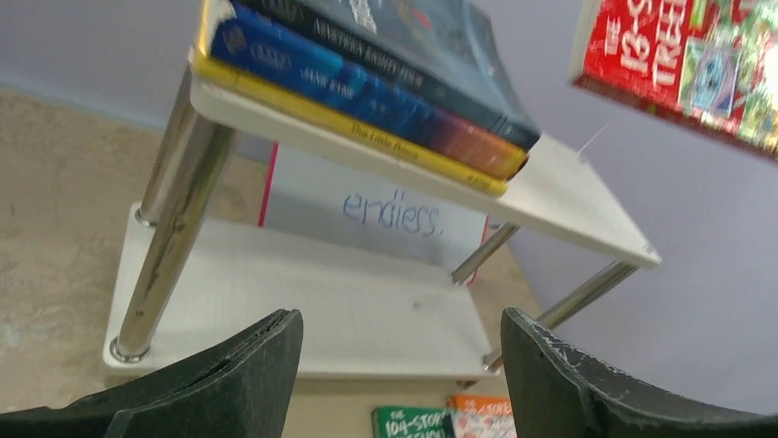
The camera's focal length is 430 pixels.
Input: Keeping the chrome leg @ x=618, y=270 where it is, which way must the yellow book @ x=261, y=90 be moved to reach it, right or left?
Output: right
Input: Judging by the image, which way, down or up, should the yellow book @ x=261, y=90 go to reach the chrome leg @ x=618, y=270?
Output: down
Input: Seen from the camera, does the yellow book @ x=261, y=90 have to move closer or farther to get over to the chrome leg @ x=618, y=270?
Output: farther
